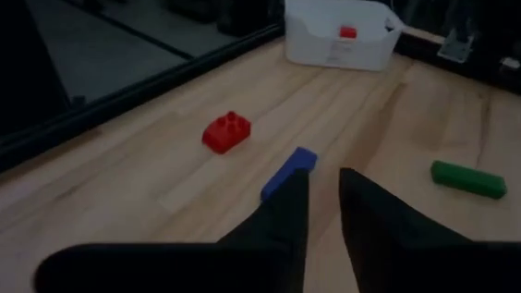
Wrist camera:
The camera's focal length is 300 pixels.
> Seen from the camera, which direction should I sweep my arm to get from the red block @ (226, 131) over to the green block @ (454, 176): right or left?
right
> Reading the image line by line, starting at the top like a page of text, which of the red block @ (226, 131) or the green block @ (454, 176) comes earlier?
the red block
> If some code reports x(the red block @ (226, 131)) < x(the green block @ (454, 176)) for this photo, which way across the image, right or left, does its x-axis run?
right
